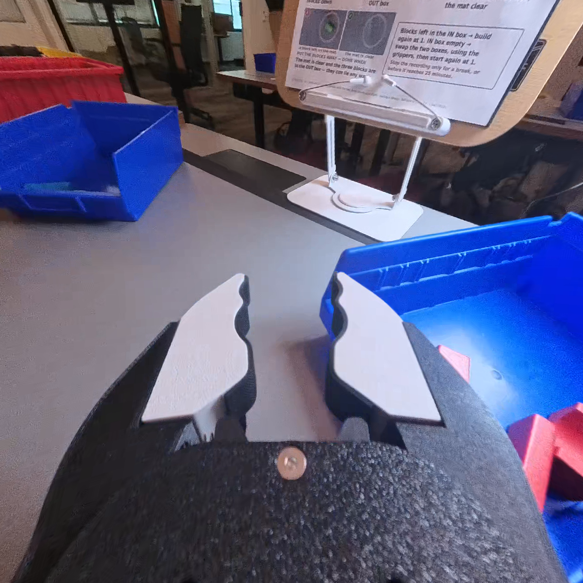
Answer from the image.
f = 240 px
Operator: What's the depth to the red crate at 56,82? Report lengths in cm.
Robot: 58.6 centimeters.
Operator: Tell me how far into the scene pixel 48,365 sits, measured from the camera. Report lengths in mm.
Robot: 227 millimeters.
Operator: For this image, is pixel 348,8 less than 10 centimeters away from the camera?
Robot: No.
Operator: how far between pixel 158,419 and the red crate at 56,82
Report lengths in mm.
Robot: 917 millimeters.
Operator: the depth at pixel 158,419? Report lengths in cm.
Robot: 6.1 centimeters.
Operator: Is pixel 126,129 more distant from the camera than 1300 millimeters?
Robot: No.
